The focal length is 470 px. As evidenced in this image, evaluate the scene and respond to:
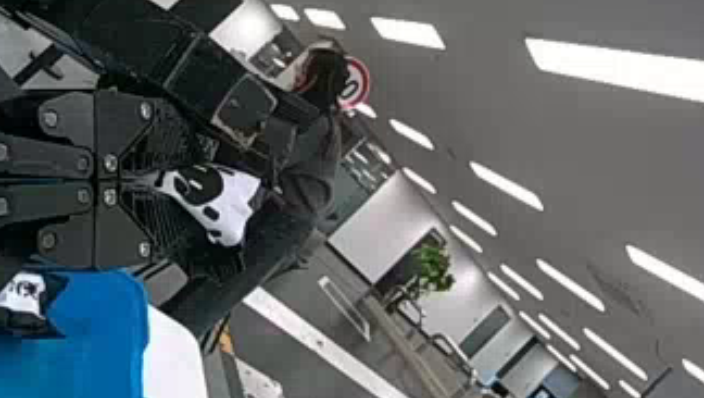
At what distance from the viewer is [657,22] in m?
2.160

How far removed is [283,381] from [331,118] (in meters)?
1.931

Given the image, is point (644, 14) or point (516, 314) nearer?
point (644, 14)

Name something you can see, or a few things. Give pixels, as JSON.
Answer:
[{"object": "white label", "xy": [216, 203]}]

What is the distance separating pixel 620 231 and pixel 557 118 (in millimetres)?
1303

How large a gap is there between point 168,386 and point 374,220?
22.205ft

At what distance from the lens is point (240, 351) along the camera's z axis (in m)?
2.858

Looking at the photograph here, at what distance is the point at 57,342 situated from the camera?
1.734ft

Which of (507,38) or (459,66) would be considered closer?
(507,38)

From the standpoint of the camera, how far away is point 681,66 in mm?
2173

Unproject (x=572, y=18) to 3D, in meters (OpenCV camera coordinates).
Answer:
(1.214, -0.995, 2.544)

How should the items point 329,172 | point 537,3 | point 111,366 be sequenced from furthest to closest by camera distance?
point 537,3
point 329,172
point 111,366

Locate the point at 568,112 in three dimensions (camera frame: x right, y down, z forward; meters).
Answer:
(1.527, -0.617, 3.302)

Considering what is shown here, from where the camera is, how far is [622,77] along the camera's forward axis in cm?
252.1

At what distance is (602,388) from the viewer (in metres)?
6.945

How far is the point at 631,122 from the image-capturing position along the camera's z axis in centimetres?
287.6

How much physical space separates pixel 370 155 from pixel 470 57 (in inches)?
156.92

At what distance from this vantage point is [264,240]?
65.90 inches
